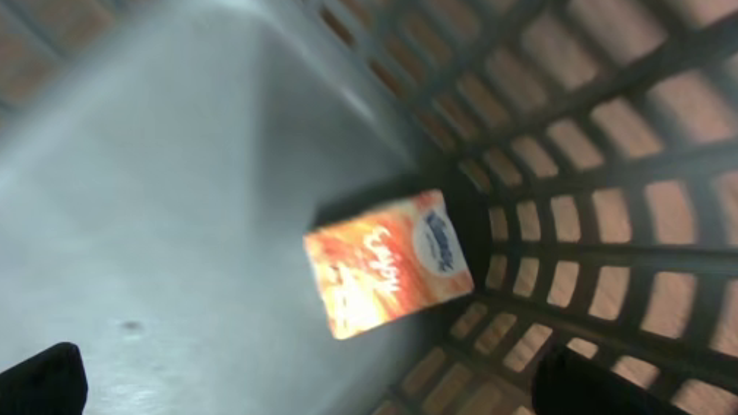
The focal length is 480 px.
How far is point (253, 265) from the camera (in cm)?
24.6
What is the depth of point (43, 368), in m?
0.083
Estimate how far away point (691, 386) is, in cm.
13.5
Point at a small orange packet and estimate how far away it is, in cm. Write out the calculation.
Location: (387, 262)
Endpoints: (319, 288), (456, 239)
Size in pixels = √((456 - 319)² + (288 - 239)²) = 145 px
Actual size ≈ 7.1 cm
Depth = focal length × actual size / size in pixels = 480 × 7.1 / 145 = 23.5 cm
